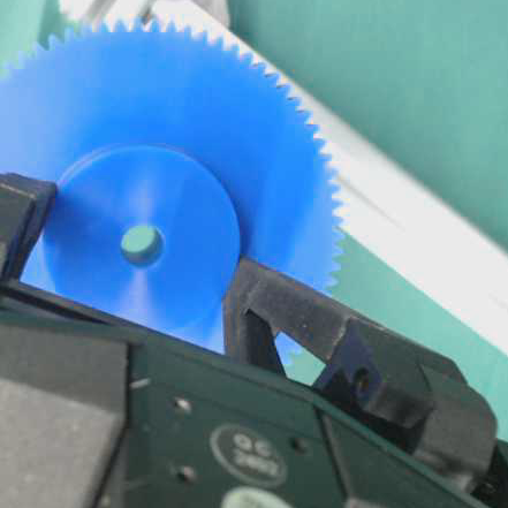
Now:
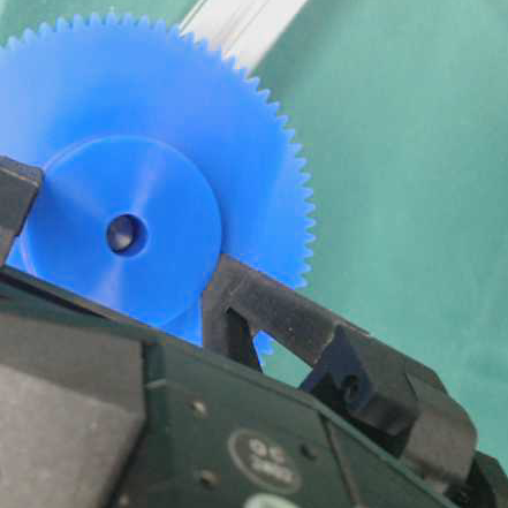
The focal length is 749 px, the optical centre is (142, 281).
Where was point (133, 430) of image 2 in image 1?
moved
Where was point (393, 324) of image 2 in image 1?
[452, 30]
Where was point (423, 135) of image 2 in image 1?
out of view
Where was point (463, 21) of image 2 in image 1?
out of view
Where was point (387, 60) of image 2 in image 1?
out of view
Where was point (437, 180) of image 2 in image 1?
out of view
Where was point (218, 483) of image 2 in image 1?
on the gripper
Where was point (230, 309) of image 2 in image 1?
moved
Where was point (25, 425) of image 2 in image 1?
moved
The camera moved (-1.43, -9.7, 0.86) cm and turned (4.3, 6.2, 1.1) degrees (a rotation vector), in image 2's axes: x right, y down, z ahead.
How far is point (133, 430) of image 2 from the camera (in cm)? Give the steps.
Match in image 1: it moved, so can't triangulate
Estimated depth ≈ 9.0 cm
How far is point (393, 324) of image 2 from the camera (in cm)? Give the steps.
Match in image 1: (452, 30)
Lens distortion: small
Corrected for the turn = (452, 30) rotated by (-4.3, -6.2, -1.1) degrees = (351, 94)
Disparity in y = 94 - 324 = -230 px
Pixels from centre = 94 - 281 = -187 px
Depth = (focal length · move down - pixels from centre · move ahead) / disparity = (749 · (-9.7) - (-187) · 0.86) / (-230) = (-7265.3 - (-160.82)) / (-230) = -7104.48 / (-230) = 30.9 cm
